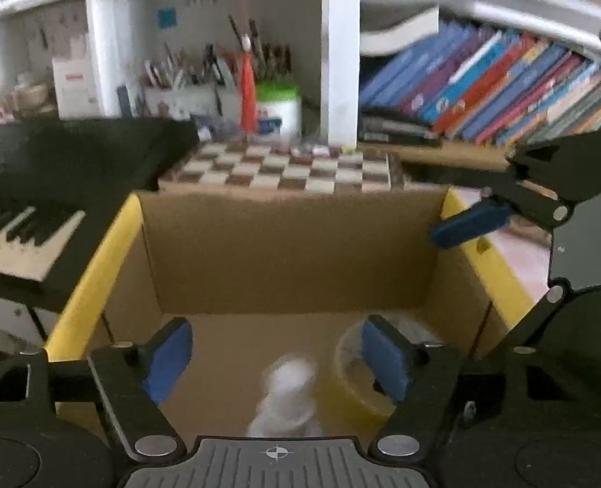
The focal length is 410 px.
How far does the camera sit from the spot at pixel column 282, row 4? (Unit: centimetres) ~69.1 centimetres
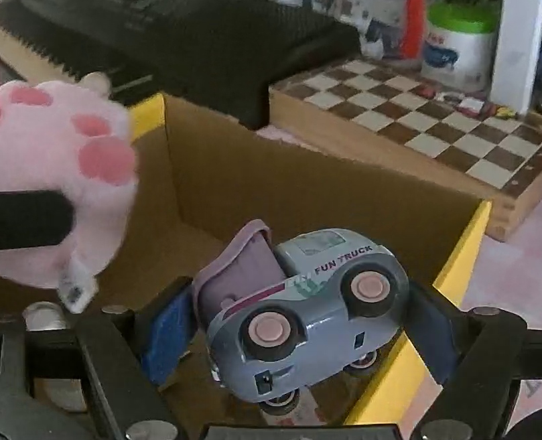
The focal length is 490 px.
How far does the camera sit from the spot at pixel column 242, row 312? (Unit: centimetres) ~11.4 centimetres
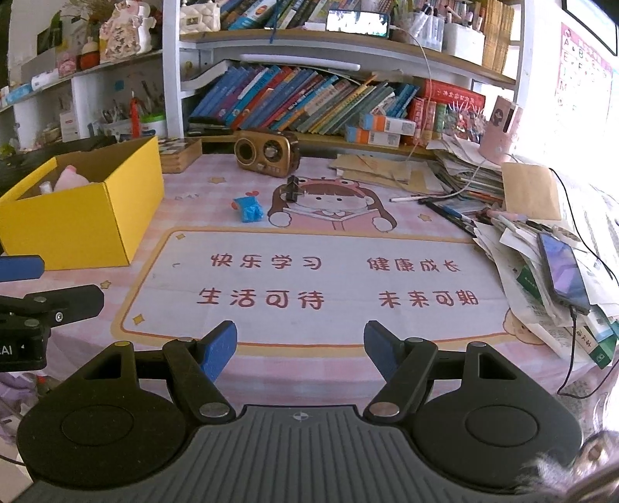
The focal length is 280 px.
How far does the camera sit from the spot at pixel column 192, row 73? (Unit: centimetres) ~72.9 centimetres
